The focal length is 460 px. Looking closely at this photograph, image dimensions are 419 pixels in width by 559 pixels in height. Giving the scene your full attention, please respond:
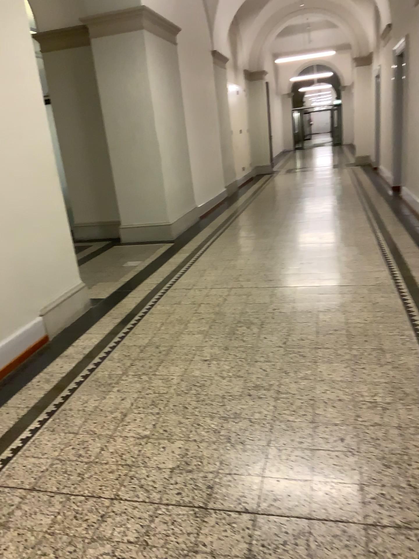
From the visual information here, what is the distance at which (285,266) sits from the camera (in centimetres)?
473

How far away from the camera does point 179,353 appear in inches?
124

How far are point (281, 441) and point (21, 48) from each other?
122 inches

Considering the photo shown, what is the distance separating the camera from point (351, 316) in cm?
342

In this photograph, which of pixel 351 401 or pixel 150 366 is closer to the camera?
pixel 351 401

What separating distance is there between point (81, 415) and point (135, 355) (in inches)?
27.8

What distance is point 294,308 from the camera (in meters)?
3.69

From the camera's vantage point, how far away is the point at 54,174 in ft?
12.4

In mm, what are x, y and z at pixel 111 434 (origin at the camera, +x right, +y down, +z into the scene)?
(-493, 816, 2355)

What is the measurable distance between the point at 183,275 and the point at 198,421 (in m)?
2.58

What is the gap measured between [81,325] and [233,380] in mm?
1621

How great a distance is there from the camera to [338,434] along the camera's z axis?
216 centimetres

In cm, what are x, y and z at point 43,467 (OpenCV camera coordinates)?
(-77, 90, 217)

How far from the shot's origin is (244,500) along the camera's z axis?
6.07ft

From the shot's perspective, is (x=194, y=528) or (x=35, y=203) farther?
(x=35, y=203)

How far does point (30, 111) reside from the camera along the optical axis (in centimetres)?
342

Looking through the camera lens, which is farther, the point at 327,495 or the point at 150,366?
the point at 150,366

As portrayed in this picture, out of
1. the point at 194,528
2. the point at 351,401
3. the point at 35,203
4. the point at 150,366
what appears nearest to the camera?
the point at 194,528

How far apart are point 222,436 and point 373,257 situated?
10.1 ft

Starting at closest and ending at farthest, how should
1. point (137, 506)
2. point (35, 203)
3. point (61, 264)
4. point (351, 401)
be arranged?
point (137, 506) → point (351, 401) → point (35, 203) → point (61, 264)

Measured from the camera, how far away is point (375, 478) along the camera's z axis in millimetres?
1875

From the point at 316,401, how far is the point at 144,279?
9.12ft

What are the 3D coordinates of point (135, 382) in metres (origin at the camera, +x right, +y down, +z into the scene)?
(-0.45, 0.67, 2.85)
